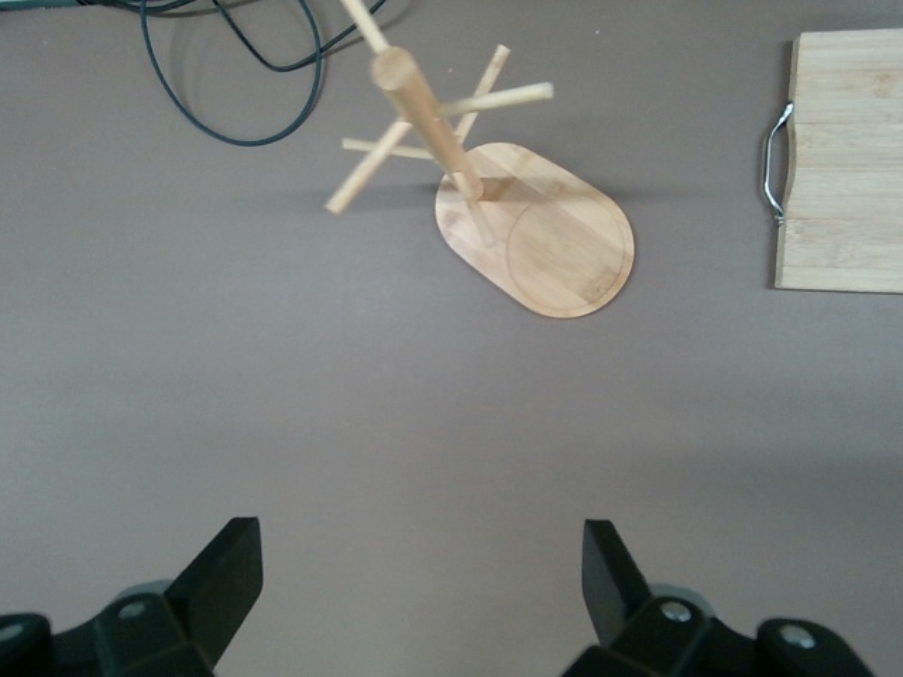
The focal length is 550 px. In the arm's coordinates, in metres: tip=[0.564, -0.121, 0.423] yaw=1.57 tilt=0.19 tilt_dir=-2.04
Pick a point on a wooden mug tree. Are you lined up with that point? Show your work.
Wooden mug tree: at (550, 239)
Going straight down, the gripper lands at: (517, 401)
Offset right in the picture ~ 0.039 m
Offset up in the picture ~ 0.170 m
Picture right, in the arm's axes = (cos(yaw), sin(yaw)) = (cos(1.57), sin(1.57)) = (0.001, 1.000)
Picture up, in the arm's axes = (-sin(yaw), cos(yaw)) = (-1.000, 0.001)
Move = offset right * picture right + offset up * picture up = 0.039 * (0.001, 1.000) + 0.170 * (-1.000, 0.001) = (-0.170, 0.039) m
Target = tip + move = (0.564, -0.121) + (-0.170, 0.039) = (0.394, -0.082) m
Distance to move = sqrt((-0.170)**2 + 0.039**2) = 0.174 m
Lined up (within 0.02 m)? 0.174 >= 0.02, so no
